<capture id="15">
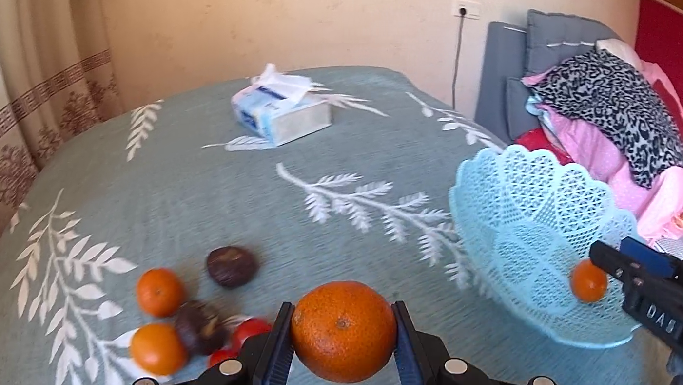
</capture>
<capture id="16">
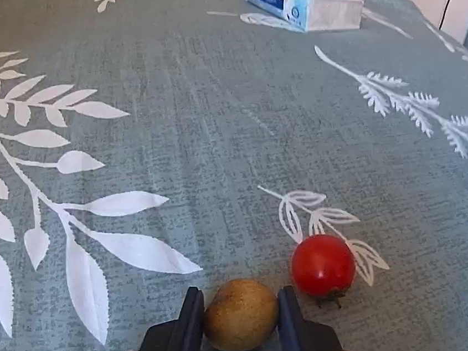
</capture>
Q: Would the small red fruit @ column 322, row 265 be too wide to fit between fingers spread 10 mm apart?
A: yes
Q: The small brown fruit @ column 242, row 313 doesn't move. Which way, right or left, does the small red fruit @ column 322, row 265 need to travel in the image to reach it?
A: left
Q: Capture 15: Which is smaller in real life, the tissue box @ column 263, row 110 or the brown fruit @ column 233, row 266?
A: brown fruit
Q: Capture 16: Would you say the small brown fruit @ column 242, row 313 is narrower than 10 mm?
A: no
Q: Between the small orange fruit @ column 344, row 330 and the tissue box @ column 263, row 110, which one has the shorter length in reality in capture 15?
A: small orange fruit
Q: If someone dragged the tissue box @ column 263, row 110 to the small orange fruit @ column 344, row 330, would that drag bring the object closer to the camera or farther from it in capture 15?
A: closer
